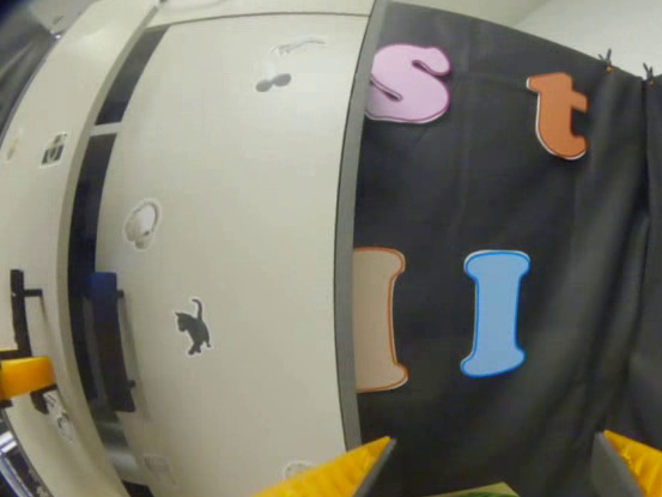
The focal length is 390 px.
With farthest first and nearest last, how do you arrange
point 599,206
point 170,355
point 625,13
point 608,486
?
1. point 625,13
2. point 599,206
3. point 170,355
4. point 608,486

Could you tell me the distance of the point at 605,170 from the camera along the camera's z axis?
0.726 metres

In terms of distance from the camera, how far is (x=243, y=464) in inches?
13.40

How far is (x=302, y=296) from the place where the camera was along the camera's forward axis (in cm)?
35.1

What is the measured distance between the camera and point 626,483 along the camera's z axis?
0.069 m

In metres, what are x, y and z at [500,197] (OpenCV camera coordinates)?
(0.347, -0.128, 0.735)

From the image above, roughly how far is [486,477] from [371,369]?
0.484 meters

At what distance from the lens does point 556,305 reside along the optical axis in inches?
29.42

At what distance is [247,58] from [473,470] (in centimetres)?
104.5

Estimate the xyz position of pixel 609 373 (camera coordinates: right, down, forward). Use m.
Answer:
(0.691, 0.369, 0.735)

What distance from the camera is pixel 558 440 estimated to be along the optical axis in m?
0.756

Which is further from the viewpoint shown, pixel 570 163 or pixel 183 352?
pixel 570 163

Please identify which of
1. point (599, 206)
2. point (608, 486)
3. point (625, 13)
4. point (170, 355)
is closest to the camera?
point (608, 486)

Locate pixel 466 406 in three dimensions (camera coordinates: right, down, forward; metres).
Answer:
(0.287, 0.413, 0.766)

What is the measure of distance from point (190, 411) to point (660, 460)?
0.381 metres

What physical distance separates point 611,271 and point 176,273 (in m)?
0.877

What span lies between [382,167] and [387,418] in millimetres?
602

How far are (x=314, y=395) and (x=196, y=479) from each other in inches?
7.37

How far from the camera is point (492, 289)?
2.452ft

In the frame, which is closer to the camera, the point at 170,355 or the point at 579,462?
the point at 170,355

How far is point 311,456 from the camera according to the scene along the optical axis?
345 millimetres

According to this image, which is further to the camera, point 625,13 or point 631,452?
point 625,13

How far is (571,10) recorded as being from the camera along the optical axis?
4.065ft
